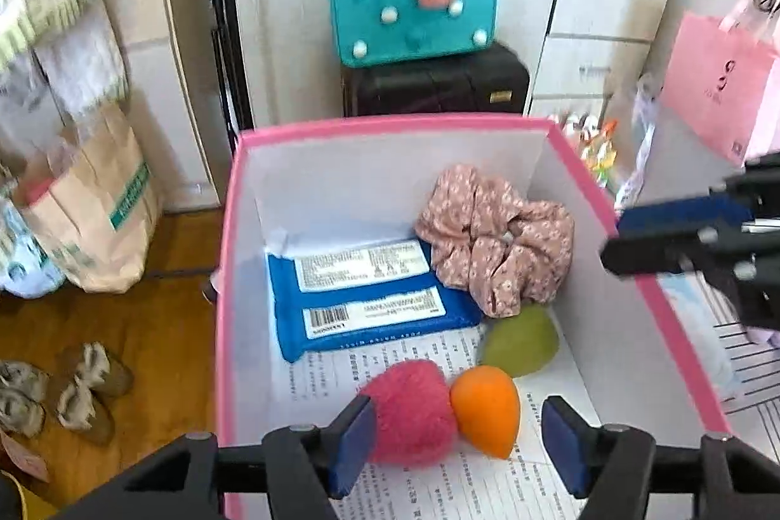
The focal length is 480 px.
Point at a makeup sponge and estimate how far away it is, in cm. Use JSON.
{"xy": [522, 332], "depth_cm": 28.3}
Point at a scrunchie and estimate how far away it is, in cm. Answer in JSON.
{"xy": [496, 237], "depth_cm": 30.1}
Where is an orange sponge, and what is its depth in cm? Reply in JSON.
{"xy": [485, 408], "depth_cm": 25.4}
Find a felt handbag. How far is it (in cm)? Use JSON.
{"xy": [410, 6], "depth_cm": 69.8}
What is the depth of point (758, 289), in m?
0.115
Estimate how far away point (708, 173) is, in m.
1.024
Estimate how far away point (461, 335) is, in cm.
31.4
